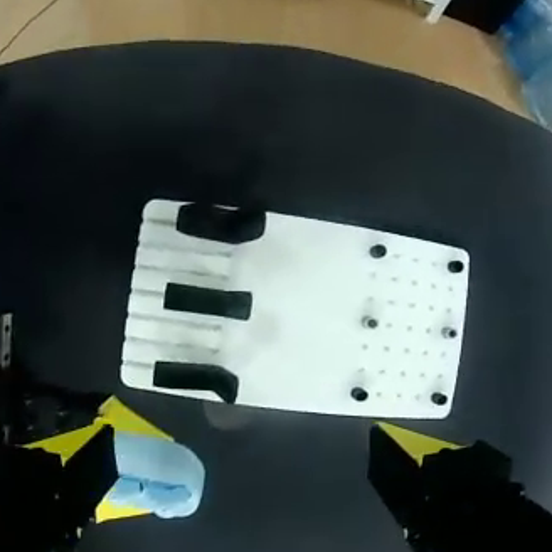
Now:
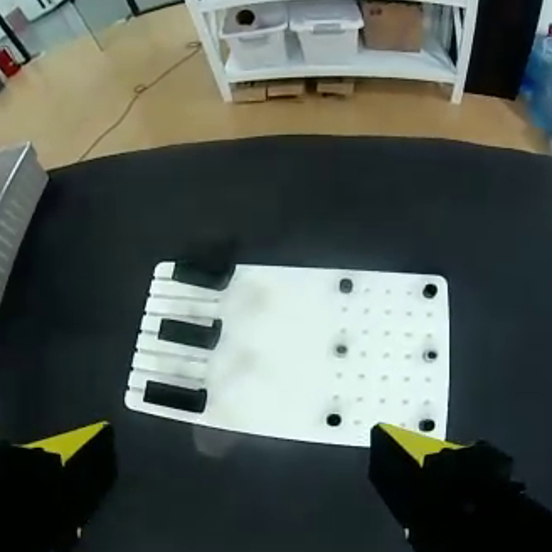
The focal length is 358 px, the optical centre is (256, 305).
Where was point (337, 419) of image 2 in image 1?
[361, 393]
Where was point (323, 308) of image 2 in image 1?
[352, 274]
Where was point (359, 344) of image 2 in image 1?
[385, 315]
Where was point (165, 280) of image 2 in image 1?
[159, 224]
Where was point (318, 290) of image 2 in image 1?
[349, 253]
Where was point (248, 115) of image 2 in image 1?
[202, 2]
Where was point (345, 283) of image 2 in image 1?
[378, 249]
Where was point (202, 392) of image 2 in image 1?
[220, 369]
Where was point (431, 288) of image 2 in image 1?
[457, 264]
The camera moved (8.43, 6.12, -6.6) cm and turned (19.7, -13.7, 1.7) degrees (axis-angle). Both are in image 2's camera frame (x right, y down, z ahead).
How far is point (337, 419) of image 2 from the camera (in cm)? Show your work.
Match in image 1: (361, 393)
Lens distortion: too large to triangulate
Depth ≈ 27.5 cm
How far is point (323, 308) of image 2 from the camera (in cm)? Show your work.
Match in image 1: (352, 274)
Lens distortion: small
Corrected for the turn = (352, 274) rotated by (-19.7, 13.7, -1.7) degrees = (458, 398)
Shift in x = 458 - 323 = 135 px
Pixels from centre = 458 - 256 = 202 px
Depth = (focal length × move right - pixels from centre × move ahead) / shift = (358 × 8.43 - 202 × (-6.6)) / 135 = (3017.94 - (-1333.2)) / 135 = 4351.14 / 135 = 32.2 cm
